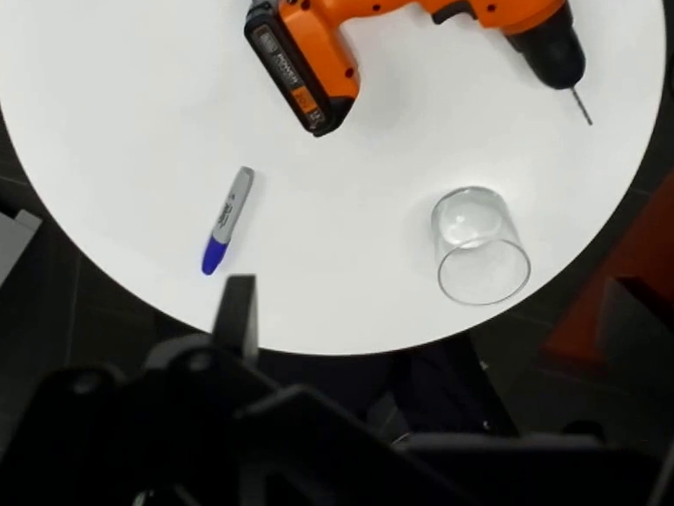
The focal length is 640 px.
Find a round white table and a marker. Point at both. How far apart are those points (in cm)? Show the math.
Round white table: pixel (119, 68), depth ≈ 57.5 cm
Marker: pixel (228, 218), depth ≈ 65.9 cm
Gap in the image plane ≈ 16.1 cm
Depth gap = 65.9 - 57.5 = 8.4 cm
Distance = √(gap in the image plane² + depth gap²) = √(16.1² + 8.4²) = 18.2 cm
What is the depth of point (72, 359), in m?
1.955
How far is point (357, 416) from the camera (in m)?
1.360
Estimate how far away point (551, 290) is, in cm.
175.3
